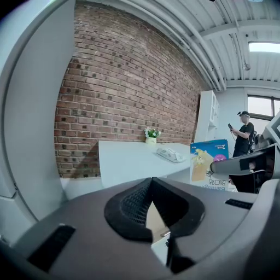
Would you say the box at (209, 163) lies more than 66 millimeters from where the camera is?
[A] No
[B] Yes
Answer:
B
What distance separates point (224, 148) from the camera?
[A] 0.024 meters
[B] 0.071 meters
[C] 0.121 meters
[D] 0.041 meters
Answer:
C
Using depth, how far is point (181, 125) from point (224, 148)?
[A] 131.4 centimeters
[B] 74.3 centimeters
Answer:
A
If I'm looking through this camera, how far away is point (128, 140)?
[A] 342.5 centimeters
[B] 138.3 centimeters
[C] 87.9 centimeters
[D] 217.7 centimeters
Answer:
C
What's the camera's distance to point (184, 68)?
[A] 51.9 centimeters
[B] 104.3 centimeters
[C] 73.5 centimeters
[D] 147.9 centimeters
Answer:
B
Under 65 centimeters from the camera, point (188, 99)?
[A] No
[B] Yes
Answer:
A
